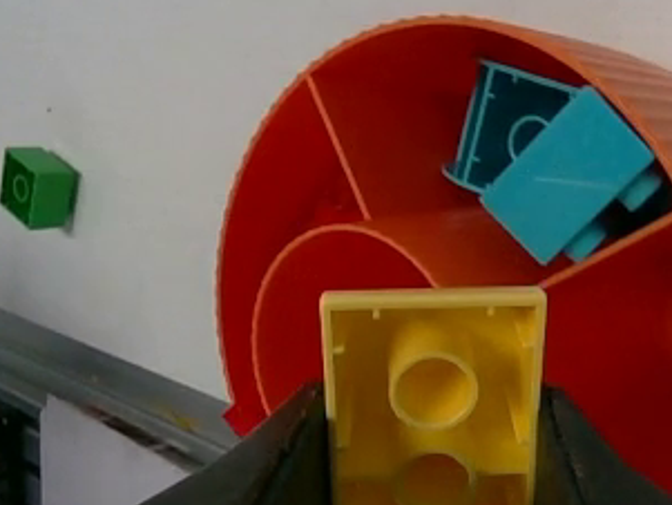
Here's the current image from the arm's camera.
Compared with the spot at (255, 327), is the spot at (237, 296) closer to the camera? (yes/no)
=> No.
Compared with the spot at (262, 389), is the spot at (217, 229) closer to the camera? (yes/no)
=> No.
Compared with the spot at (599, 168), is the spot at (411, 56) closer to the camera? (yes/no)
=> No.
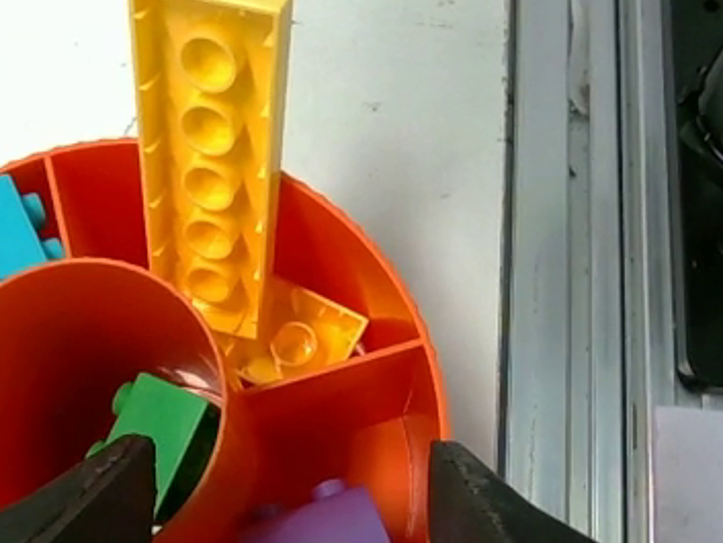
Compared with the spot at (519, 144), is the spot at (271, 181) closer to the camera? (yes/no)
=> Yes.
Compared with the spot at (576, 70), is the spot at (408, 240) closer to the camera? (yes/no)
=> Yes.
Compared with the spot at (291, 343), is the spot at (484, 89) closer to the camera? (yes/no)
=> No.
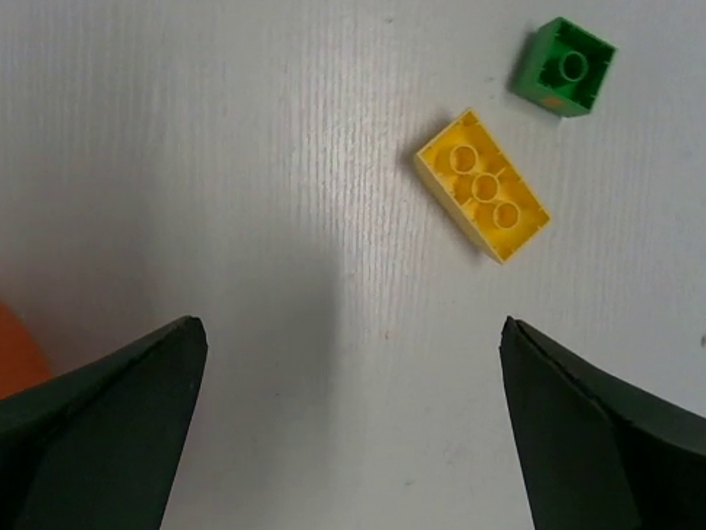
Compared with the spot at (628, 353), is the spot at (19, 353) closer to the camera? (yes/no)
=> Yes.
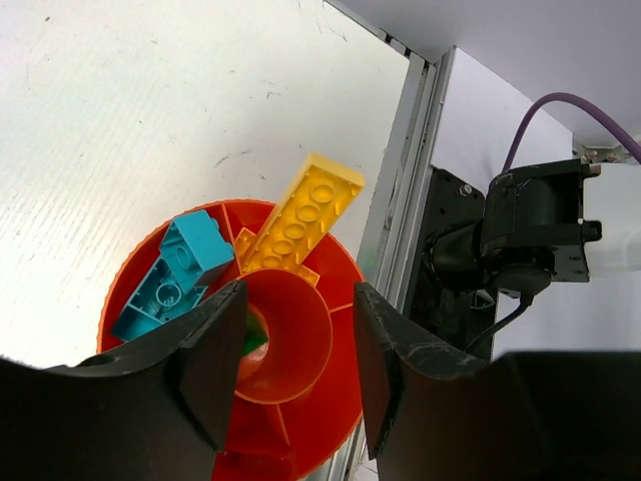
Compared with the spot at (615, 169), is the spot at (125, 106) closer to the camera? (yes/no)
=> No.
